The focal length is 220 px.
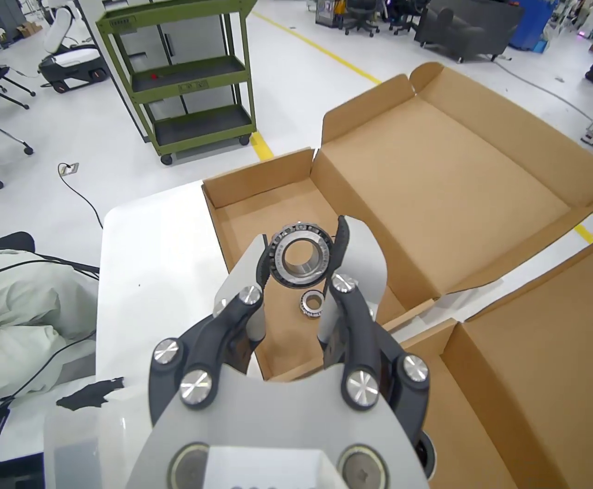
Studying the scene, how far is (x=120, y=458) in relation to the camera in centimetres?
22.5

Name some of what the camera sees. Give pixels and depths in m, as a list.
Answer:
- box [258,184]: 0.409 m
- big bearing [299,235]: 0.119 m
- small bearing [312,304]: 0.307 m

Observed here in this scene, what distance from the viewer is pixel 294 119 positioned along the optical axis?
1.59 meters

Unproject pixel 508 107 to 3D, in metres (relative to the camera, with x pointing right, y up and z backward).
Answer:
(0.312, 0.183, -0.280)

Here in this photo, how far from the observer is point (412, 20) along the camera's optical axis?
2.56m

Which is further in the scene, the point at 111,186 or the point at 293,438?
the point at 111,186

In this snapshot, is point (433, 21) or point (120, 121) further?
point (433, 21)

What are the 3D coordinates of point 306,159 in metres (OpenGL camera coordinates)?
(0.032, 0.143, -0.406)

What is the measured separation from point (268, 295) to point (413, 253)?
20.2 cm

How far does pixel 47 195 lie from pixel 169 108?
937 millimetres

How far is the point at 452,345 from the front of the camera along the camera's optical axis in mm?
236

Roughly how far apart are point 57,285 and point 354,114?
79.7 centimetres

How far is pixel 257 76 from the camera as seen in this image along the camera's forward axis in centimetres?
200.5

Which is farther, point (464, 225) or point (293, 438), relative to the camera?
point (464, 225)

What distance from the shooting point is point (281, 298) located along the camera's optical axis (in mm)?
316

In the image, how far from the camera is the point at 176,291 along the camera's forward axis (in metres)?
0.33

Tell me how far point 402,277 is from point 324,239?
8.64 inches

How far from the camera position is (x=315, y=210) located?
0.40m
